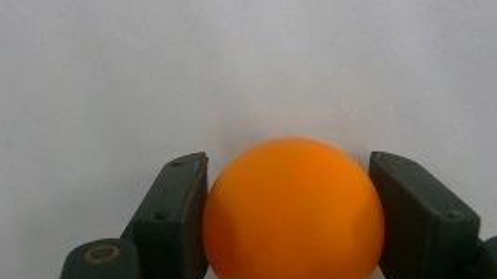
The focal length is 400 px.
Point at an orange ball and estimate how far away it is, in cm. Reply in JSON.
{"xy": [294, 209], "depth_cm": 7.7}
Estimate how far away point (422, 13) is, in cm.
10.7
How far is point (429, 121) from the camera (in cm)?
10.7
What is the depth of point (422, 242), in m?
0.073
